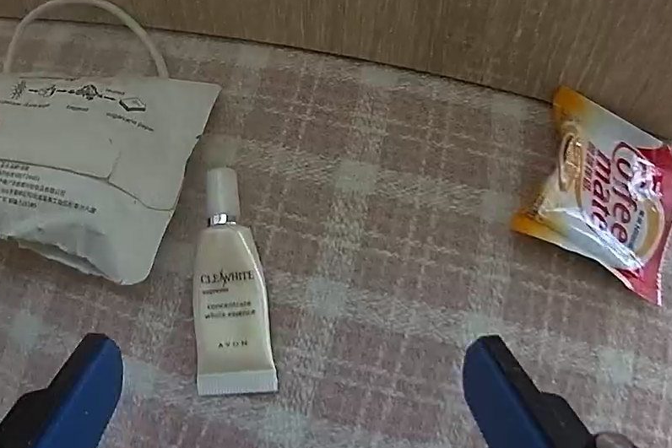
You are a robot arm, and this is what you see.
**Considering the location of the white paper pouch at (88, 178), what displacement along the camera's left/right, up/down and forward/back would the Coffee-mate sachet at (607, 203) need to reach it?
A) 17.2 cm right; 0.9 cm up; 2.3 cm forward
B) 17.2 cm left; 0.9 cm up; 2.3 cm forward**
B

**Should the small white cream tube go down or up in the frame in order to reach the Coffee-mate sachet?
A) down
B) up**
B

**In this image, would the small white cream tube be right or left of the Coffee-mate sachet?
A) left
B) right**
A

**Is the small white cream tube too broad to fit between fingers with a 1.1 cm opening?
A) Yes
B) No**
A

